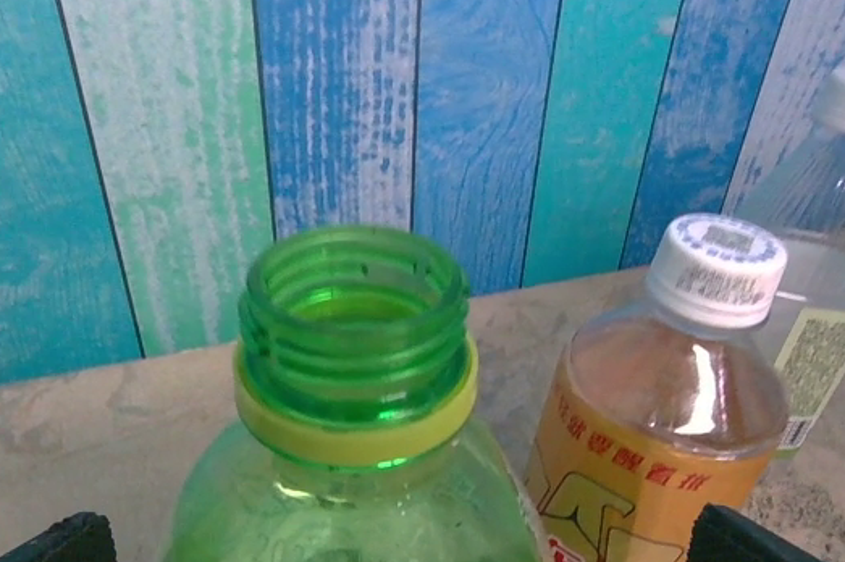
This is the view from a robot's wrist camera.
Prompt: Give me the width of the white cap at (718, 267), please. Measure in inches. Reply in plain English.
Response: roughly 1.1 in

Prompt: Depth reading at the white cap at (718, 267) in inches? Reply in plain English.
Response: Its depth is about 5.9 in.

